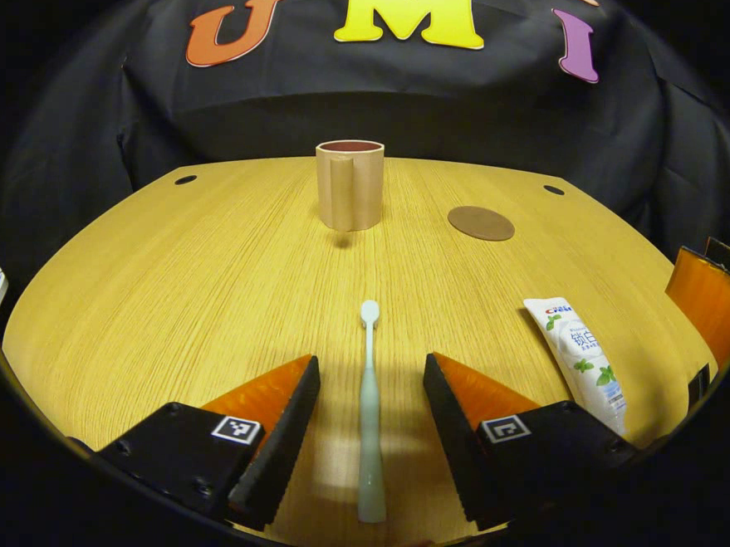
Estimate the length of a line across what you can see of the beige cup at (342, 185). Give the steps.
Actual size ≈ 6.8 cm
Opposite edges: (316, 185), (382, 185)
Size in the image = 382 − 316 = 66 px
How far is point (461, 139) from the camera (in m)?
0.530
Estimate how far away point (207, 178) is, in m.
0.434
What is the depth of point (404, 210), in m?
0.333
